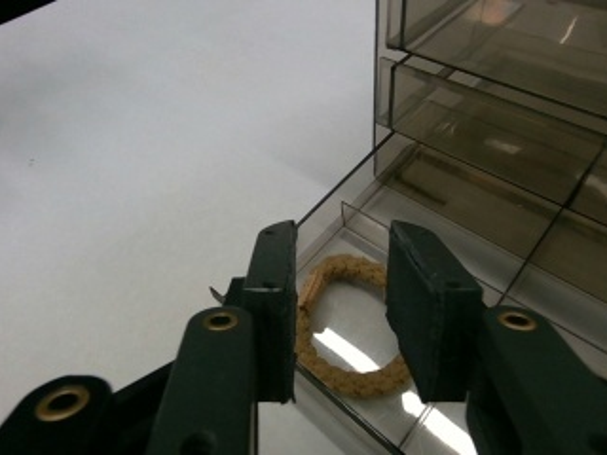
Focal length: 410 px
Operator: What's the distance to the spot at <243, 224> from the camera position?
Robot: 20.1 centimetres
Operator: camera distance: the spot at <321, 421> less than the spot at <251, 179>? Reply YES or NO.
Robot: YES
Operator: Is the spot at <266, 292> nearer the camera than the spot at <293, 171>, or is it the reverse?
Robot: the spot at <266, 292>
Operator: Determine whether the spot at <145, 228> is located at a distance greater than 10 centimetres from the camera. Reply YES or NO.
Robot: YES
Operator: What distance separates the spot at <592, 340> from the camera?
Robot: 14.7 centimetres
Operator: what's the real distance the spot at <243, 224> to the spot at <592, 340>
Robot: 15.0 centimetres
